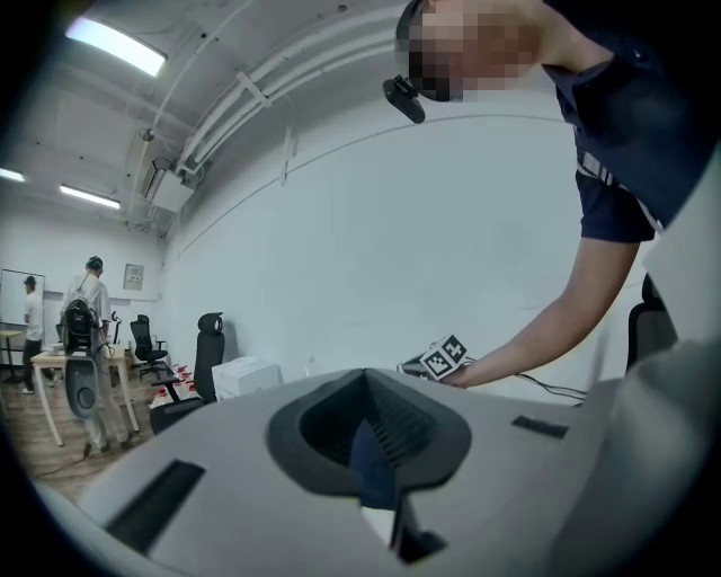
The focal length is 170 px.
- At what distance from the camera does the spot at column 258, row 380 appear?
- 76.0 cm.
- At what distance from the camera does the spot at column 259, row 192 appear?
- 116.4 cm.
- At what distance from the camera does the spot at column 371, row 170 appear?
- 80.8 cm.
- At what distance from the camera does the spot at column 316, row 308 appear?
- 85.0 cm.
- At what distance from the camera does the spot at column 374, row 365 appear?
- 71.0 cm.
